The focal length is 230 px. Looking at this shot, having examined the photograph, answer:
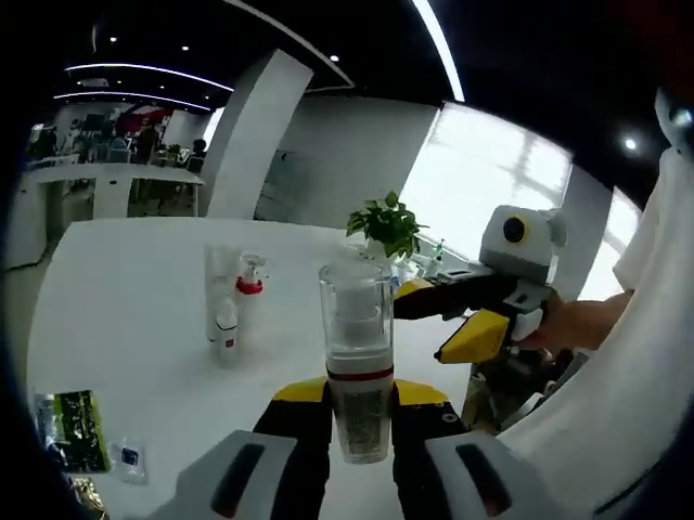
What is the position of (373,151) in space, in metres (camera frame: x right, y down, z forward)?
(0.200, -1.539, 2.546)

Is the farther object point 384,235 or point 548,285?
point 384,235

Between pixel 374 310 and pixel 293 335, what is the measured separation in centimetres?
40.2

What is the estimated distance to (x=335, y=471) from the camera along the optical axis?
21.3 cm

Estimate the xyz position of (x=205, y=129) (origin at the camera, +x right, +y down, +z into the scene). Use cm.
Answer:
(-409.2, -392.3, 420.2)

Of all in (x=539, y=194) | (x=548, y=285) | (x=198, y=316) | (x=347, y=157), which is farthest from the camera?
(x=347, y=157)

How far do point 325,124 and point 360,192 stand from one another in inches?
52.15

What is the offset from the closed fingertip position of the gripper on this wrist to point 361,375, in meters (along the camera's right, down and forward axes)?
(0.004, -0.009, -0.036)

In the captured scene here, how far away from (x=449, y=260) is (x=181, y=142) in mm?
6697

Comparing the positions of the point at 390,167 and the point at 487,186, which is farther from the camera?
the point at 390,167

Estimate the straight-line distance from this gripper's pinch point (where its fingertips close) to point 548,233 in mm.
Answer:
188

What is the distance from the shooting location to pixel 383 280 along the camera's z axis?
3.32 inches

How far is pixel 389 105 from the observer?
7.777 feet

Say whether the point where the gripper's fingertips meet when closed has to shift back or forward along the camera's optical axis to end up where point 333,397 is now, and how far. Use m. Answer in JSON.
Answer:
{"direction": "back", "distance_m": 0.031}

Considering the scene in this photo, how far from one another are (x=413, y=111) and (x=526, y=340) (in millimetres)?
2983

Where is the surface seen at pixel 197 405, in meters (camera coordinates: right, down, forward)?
(-0.215, 0.176, 0.215)

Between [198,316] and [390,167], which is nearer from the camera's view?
[198,316]

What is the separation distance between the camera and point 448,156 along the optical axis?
2170 mm

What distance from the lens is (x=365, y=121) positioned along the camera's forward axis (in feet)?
8.361

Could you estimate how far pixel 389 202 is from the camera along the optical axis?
1145 mm

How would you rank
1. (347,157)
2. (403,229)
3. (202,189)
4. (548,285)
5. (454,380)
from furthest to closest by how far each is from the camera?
(347,157)
(202,189)
(403,229)
(454,380)
(548,285)

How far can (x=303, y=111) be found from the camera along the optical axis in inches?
118.63

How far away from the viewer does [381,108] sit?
242.8 cm

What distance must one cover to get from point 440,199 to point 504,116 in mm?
1380

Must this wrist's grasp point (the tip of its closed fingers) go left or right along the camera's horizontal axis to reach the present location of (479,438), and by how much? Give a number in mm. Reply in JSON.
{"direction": "right", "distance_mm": 41}

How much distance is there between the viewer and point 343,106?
268.2cm

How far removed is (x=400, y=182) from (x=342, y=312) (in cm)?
263.2
